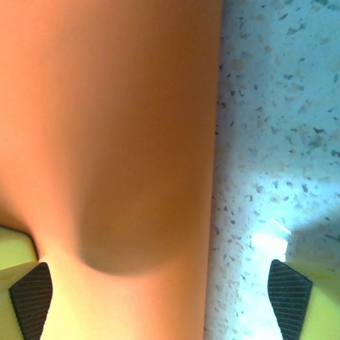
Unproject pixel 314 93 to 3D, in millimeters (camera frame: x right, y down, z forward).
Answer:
(41, -22, 81)

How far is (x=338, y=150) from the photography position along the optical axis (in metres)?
0.08

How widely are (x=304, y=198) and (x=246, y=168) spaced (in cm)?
2.1

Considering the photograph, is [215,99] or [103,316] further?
[103,316]

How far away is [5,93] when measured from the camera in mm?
85

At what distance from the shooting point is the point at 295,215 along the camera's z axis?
9.3cm

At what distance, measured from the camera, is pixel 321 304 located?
2.65 inches

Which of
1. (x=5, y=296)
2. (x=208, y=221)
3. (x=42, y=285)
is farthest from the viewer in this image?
(x=208, y=221)

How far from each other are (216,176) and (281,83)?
40mm

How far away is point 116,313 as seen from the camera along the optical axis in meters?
0.11

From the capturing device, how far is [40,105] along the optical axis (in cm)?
8.4

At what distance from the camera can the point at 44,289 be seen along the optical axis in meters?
0.09

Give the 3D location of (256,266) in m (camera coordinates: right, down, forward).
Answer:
(0.033, 0.037, 0.108)

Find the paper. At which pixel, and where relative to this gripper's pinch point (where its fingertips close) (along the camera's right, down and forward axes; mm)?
(98,141), offset (-19, -44, -6)

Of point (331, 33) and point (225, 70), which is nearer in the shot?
point (331, 33)

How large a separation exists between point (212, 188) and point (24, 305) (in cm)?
7.5

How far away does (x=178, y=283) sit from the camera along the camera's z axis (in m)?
0.11

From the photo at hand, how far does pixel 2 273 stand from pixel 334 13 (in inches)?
4.53
